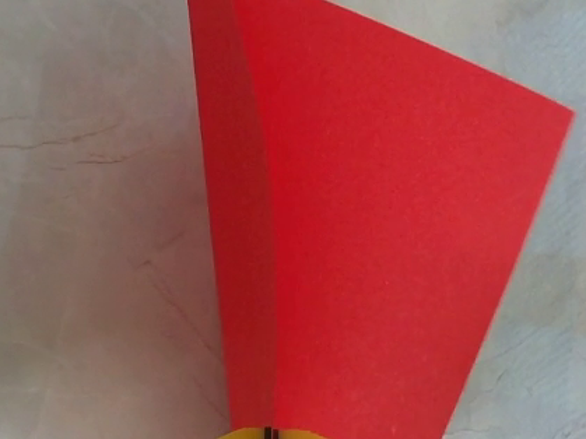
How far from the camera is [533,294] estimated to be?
0.311 metres

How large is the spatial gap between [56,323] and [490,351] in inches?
8.77

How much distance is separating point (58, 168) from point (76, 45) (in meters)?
0.025

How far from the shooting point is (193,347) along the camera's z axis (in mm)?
134

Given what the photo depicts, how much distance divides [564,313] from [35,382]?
33.8 centimetres

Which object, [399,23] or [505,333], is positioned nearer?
[399,23]

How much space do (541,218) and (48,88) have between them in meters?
0.284

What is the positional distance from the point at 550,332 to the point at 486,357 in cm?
9.6

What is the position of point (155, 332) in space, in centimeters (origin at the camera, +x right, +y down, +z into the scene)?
(-3.2, 2.6, 12.6)

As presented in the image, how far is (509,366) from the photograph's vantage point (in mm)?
292

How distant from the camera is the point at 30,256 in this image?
0.340ft

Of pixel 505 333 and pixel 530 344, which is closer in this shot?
pixel 505 333

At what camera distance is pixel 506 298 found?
0.925 ft

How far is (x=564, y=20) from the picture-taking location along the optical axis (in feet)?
1.074

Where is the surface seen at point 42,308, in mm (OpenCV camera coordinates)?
(-50, 18, 105)

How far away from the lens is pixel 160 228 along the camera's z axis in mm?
126

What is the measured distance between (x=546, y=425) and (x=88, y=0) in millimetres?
353

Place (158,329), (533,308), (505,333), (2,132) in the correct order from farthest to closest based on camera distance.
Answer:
(533,308)
(505,333)
(158,329)
(2,132)

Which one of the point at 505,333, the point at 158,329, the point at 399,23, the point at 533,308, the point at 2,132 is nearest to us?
the point at 2,132

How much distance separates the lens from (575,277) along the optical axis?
36.9cm

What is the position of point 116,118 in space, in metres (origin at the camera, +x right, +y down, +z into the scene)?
(-0.038, -0.022, 0.117)

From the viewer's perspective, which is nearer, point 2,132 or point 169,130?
point 2,132

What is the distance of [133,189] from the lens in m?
0.120
